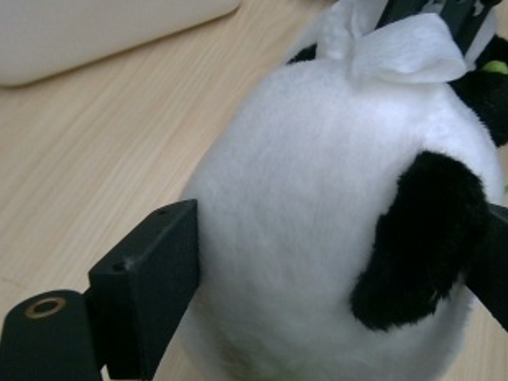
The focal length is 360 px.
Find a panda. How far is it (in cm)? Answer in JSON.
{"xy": [346, 184], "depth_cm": 9.8}
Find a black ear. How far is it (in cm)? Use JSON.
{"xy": [433, 225], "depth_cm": 9.7}
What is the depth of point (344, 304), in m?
0.10
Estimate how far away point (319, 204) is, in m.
0.10
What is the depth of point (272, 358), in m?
0.10
